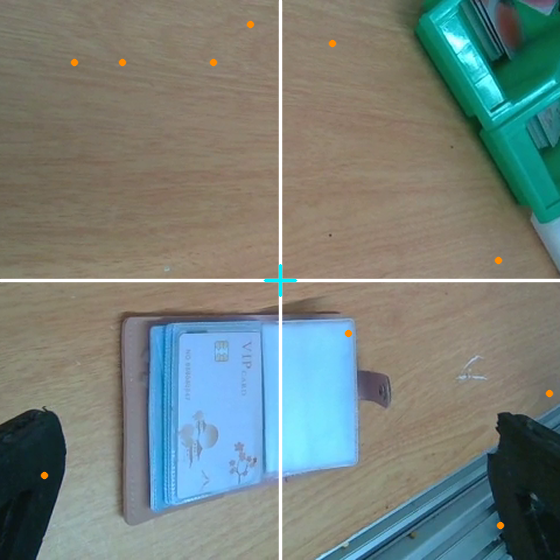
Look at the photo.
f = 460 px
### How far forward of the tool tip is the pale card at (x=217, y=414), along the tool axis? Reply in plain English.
The pale card at (x=217, y=414) is 12.2 cm ahead.

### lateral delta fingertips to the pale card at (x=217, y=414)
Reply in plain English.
Just about 3.3 cm left.

